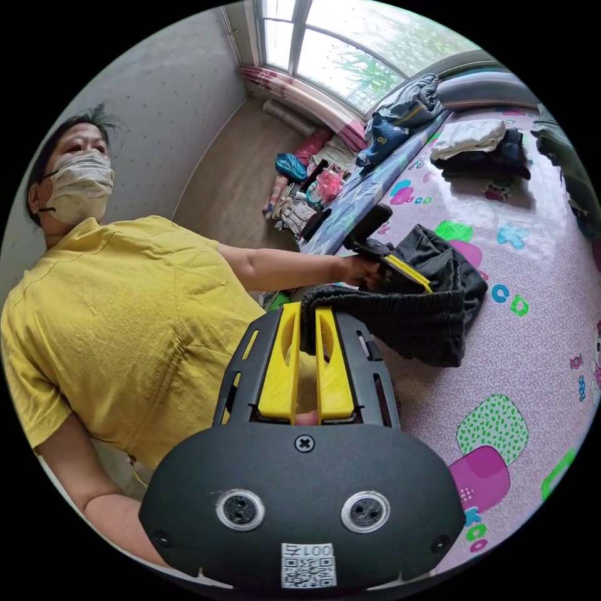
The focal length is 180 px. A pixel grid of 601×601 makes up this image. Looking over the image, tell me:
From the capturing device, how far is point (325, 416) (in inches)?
2.32

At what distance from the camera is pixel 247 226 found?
10.637ft

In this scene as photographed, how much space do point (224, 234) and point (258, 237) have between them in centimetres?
75.5

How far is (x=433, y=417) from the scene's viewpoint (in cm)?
25.4

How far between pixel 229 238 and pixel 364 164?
9.956ft

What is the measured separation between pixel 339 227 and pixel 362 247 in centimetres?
90.7

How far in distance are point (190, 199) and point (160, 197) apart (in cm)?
73.3

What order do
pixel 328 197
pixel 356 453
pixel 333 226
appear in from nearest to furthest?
pixel 356 453
pixel 333 226
pixel 328 197

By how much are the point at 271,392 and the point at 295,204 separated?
245.6 cm

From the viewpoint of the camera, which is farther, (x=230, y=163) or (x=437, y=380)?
(x=230, y=163)

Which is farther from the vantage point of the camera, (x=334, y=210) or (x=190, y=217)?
(x=190, y=217)

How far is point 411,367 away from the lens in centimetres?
35.6

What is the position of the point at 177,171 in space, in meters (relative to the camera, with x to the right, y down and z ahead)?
(-2.248, -2.417, 2.108)

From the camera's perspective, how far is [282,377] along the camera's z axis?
0.072m

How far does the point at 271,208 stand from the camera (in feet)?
9.213

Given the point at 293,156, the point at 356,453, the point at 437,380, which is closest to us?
the point at 356,453

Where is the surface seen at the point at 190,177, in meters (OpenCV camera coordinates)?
(-2.307, -2.628, 2.584)

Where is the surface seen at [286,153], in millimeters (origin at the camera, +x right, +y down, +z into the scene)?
(-270, -2549, 2291)

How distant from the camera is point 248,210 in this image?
10.089 feet

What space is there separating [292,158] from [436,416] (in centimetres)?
339.0

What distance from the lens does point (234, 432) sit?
4.6 cm

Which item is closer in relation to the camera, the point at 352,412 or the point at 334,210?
the point at 352,412

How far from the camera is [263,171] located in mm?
2691
